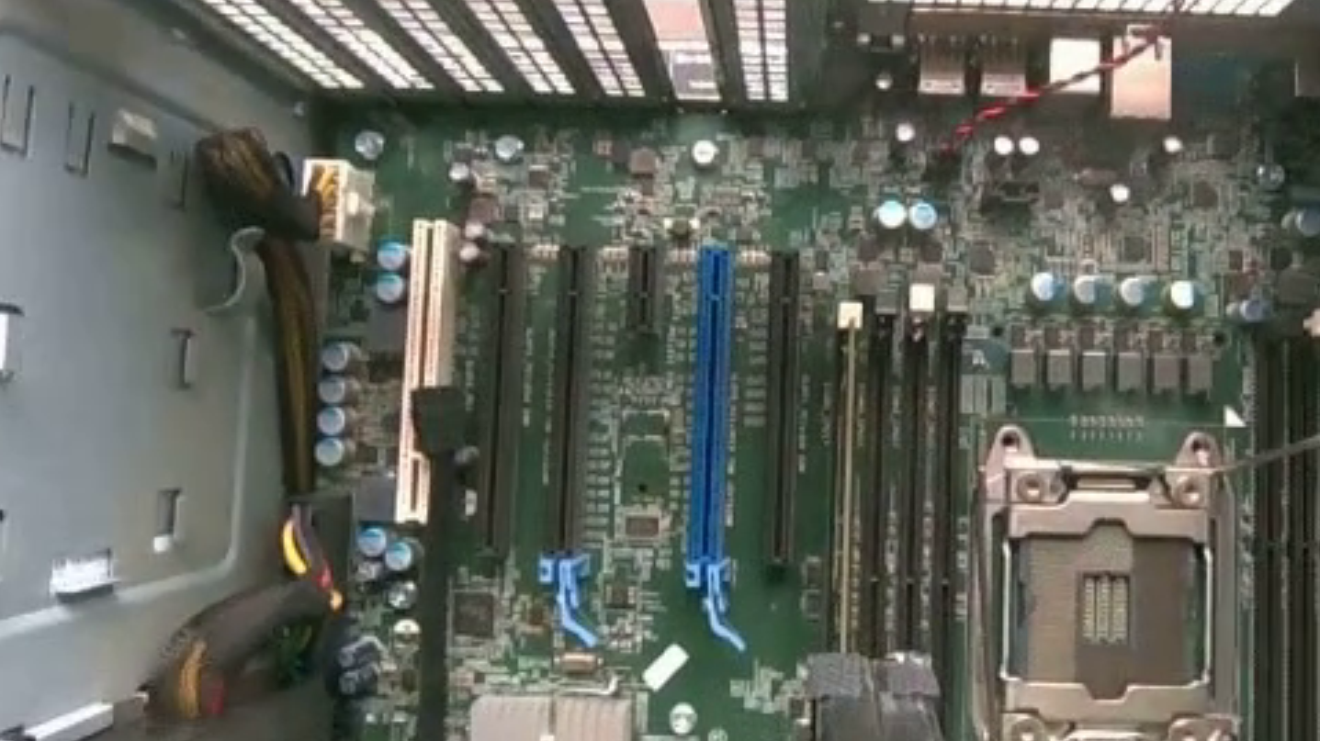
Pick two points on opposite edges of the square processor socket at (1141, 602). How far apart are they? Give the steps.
Physical size ≈ 7.2 cm
Opposite edges: (991, 599), (1236, 604)
Size in pixels = sqrt((1236 - 991)^2 + (604 - 599)^2) = 245 px
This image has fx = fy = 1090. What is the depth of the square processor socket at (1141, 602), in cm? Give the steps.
Depth = focal length * physical size / size in pixels = 1090 * 7.2 / 245 = 32.0 cm
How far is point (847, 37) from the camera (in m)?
0.313
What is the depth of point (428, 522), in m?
0.299
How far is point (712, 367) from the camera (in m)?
0.314
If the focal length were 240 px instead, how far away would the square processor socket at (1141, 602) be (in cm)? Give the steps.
Depth = focal length * physical size / size in pixels = 240 * 7.2 / 245 = 7.1 cm
